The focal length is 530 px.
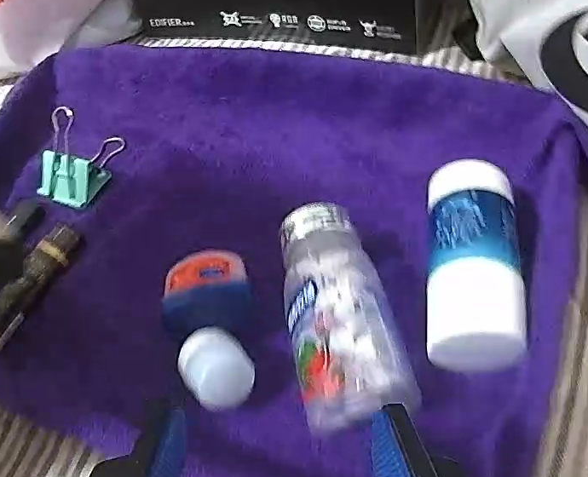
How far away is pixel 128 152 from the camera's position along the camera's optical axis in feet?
0.954

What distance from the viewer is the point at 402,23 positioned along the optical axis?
29.7 cm

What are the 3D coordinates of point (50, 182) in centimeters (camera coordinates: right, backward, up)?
(-13.7, -27.4, 3.4)

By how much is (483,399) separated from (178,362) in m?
0.120

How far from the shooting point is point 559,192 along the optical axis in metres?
0.191

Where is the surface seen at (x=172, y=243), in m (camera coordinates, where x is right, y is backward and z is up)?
(-0.057, -0.244, -0.002)

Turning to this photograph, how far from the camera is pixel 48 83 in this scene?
32.2 cm

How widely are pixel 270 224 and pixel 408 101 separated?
3.62 inches

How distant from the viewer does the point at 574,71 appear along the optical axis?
7.78 inches

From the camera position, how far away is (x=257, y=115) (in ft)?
0.931

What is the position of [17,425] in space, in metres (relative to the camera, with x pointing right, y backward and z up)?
(-0.125, -0.203, -0.083)

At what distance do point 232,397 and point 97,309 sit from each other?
0.288ft

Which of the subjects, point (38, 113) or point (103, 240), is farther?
point (38, 113)

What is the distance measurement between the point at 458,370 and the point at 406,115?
0.132 m

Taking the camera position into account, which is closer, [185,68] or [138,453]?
[138,453]

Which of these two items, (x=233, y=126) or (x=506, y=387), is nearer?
(x=506, y=387)

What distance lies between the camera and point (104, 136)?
1.002ft

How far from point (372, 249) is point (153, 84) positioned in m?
0.174

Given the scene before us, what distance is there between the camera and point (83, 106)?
32.0 cm

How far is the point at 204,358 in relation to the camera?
17.9 centimetres

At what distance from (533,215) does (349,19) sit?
17.9cm

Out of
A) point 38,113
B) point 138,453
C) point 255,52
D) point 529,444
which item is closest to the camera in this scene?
point 138,453

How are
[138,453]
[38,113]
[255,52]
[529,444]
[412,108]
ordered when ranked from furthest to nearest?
[38,113] > [255,52] > [412,108] > [529,444] > [138,453]
